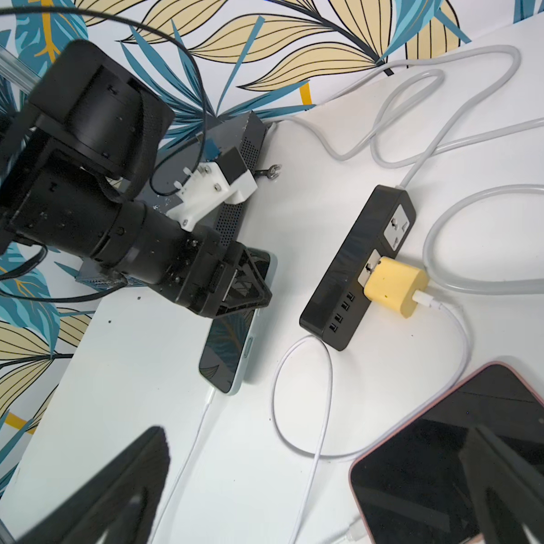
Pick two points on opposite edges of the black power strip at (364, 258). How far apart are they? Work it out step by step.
Real size ≈ 15.3 cm
Endpoints: (319, 337), (404, 190)
Size in the image = √((404 − 319)² + (337 − 190)²) = 170 px
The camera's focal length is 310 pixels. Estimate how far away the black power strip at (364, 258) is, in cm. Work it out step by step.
Depth = focal length × real size / size in the image = 310 × 15.3 / 170 = 27.9 cm
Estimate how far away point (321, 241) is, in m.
0.39
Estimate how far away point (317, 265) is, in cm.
37.4
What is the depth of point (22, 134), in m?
0.17
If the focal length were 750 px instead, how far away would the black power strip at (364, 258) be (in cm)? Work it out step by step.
Depth = focal length × real size / size in the image = 750 × 15.3 / 170 = 67.5 cm
